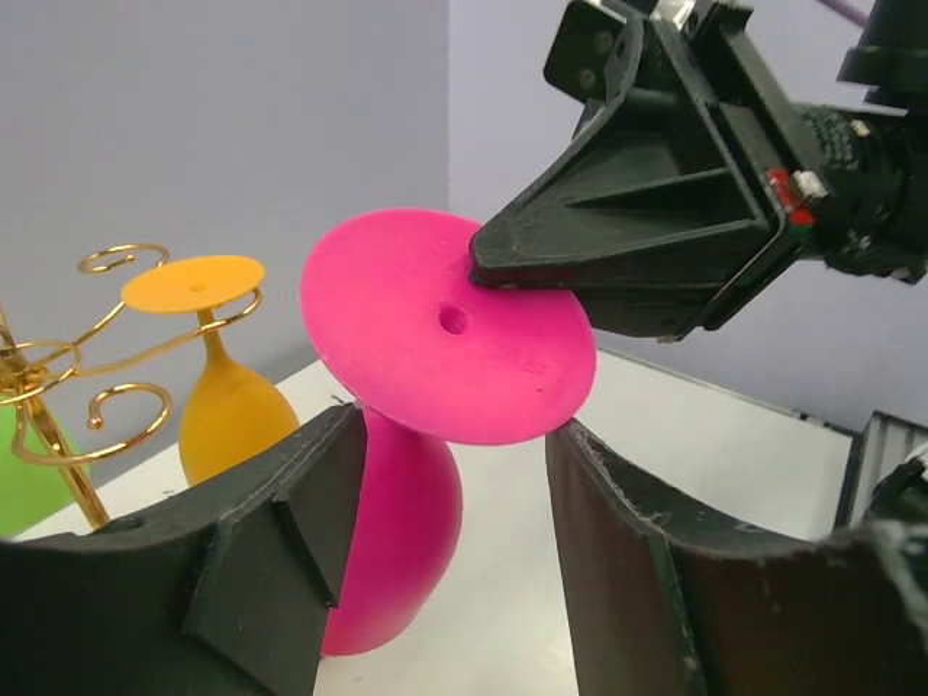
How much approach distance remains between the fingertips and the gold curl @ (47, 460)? About 1.1 inches, forward only.
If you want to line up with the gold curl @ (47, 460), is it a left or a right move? I'd say left.
